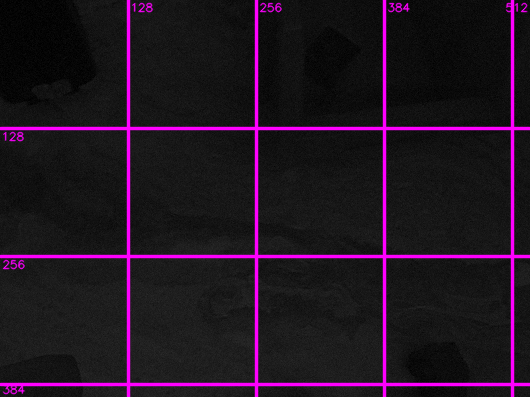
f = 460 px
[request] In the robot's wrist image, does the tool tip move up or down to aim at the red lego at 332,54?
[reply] Shift up.
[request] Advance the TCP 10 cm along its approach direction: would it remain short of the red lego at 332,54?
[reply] Yes
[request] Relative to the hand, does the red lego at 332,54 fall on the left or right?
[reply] Right for the red lego at 332,54.
